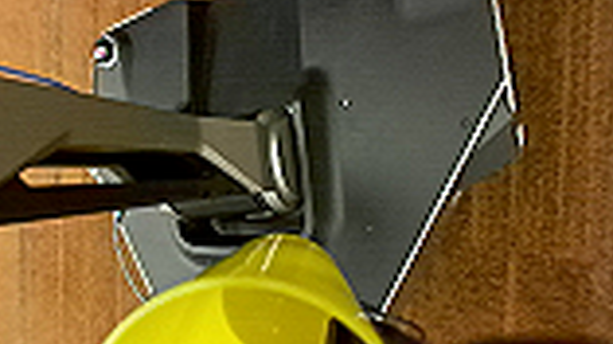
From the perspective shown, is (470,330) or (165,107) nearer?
(165,107)

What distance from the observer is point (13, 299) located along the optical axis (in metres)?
1.22

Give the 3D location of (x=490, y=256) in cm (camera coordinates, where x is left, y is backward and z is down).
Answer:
(-33.2, -63.8, 15.2)

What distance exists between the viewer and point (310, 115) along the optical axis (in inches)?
16.69

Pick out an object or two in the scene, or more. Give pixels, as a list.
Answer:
- yellow bowl (236, 318)

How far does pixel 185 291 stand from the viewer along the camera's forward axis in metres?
0.12

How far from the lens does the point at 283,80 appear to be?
50.1cm

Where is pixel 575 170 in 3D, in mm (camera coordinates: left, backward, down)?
(-447, -587, -3)

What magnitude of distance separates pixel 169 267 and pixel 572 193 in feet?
2.17

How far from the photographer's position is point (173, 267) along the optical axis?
0.53 metres

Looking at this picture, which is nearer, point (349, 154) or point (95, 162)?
point (95, 162)

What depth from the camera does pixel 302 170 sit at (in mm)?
408

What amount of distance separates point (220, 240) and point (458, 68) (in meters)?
0.38

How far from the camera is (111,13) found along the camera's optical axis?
1.01 meters

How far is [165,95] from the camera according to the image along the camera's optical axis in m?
0.56

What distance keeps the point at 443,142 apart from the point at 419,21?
0.483 ft

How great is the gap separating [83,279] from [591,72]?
4.426 ft
